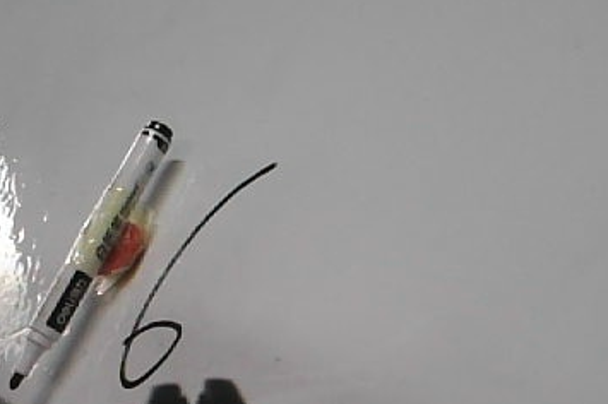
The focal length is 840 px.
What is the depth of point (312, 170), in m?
0.339
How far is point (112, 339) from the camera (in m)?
0.366
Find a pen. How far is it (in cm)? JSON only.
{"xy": [101, 230], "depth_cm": 37.4}
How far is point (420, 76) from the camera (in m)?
0.325
